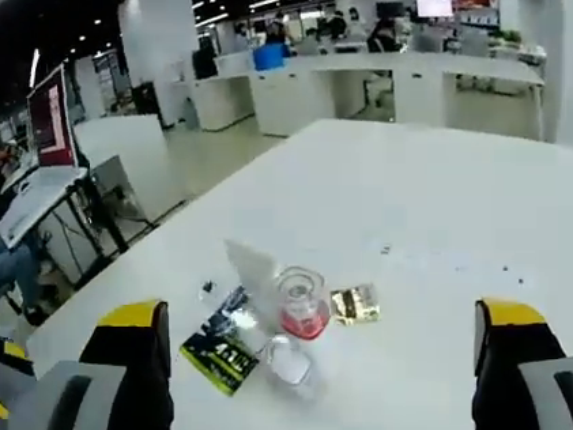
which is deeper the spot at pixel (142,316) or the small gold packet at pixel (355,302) small gold packet at pixel (355,302)
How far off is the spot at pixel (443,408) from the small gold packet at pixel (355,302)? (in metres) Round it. 0.20
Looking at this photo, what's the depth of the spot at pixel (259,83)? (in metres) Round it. 2.75
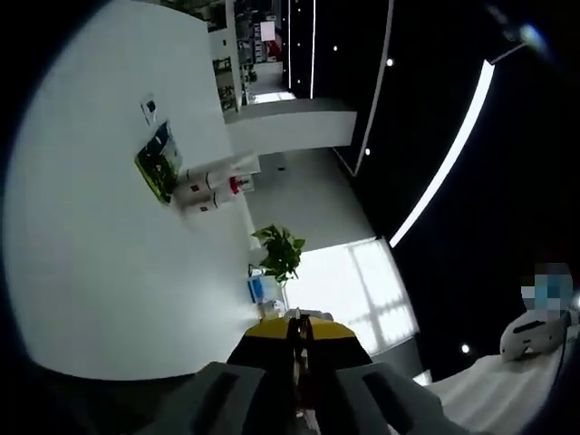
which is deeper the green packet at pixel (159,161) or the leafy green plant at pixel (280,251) leafy green plant
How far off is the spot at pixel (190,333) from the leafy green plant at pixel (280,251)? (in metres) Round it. 0.94
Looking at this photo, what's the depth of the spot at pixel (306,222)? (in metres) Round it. 3.00
